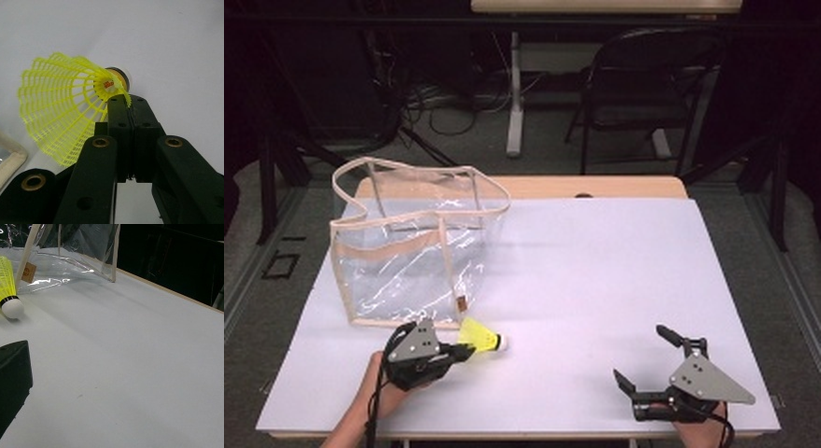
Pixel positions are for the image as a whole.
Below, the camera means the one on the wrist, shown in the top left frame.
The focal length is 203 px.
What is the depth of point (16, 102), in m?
0.165
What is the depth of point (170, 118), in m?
0.150
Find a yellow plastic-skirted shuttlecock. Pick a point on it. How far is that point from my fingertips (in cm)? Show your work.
Where the fingertips would meet: at (130, 123), depth ≈ 11.2 cm
Yellow plastic-skirted shuttlecock: at (63, 106), depth ≈ 14.5 cm
Forward = object depth − fingertip depth = 14.5 − 11.2 = 3.3 cm
Right of the fingertips ≈ -4.4 cm
Down from the fingertips ≈ -1.1 cm
Distance = √(forward² + right² + down²) = √(3.3² + (-4.4)² + (-1.1)²) = 5.6 cm
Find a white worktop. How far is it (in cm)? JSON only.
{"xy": [216, 70], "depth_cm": 18.1}
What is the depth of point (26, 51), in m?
0.207
